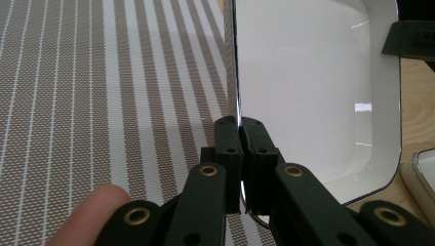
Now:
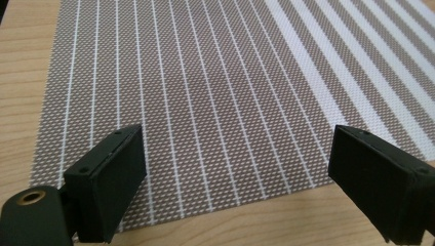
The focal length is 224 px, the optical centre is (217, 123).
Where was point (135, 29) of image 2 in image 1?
out of view
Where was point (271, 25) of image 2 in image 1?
[102, 143]
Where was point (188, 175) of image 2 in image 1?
out of view
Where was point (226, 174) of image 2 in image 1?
out of view
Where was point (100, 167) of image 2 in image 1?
on the gripper
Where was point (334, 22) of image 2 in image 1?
[173, 139]
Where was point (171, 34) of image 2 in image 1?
out of view
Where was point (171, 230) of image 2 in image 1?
out of view
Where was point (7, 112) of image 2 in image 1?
out of view
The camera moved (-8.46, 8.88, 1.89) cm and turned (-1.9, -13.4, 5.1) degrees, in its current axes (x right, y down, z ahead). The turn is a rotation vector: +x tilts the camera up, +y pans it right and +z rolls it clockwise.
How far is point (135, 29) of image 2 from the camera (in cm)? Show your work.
In image 1: out of view, so can't triangulate
Estimated depth ~ 15.0 cm
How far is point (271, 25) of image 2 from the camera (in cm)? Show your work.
In image 1: (102, 143)
Lens distortion: small
Without the rotation = (102, 143) rotated by (1.9, 13.4, -5.1) degrees = (164, 141)
Parallax in y = 141 - 25 = 116 px
Pixels from centre = 141 - 123 = 18 px
Depth = (focal length * move down - pixels from centre * move ahead) / parallax = (224 * 8.88 - 18 * 1.89) / 116 = (1989.12 - 34.02) / 116 = 1955.1 / 116 = 16.9 cm
